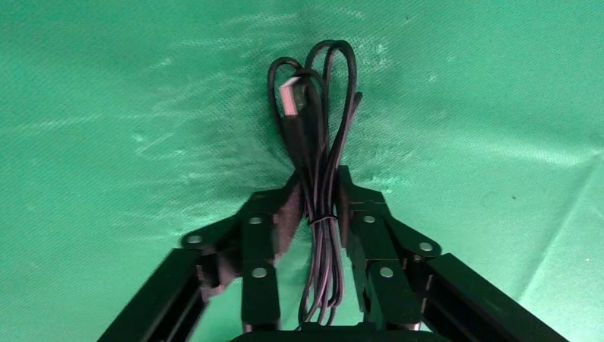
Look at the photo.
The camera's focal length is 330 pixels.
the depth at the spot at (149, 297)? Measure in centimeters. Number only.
7.9
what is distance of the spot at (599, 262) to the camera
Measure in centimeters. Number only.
21.7
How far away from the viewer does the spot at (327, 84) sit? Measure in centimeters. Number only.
14.4
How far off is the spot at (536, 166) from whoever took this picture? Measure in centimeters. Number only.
17.8
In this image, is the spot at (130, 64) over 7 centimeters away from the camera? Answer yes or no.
Yes.
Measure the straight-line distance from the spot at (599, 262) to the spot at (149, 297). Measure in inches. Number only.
10.7
